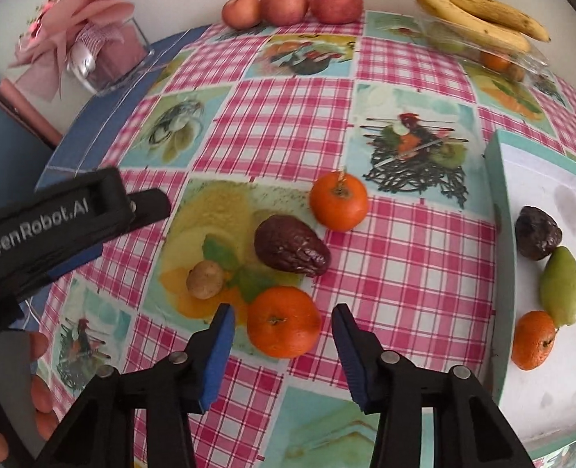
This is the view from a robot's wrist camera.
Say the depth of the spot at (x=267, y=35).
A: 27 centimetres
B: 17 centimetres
A
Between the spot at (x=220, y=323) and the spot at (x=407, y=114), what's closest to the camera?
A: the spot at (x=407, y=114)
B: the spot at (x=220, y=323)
B
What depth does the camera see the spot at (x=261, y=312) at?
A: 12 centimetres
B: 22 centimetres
A
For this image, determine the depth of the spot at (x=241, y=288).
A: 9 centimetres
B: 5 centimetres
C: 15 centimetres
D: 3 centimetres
C
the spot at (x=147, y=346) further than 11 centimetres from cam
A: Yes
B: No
A
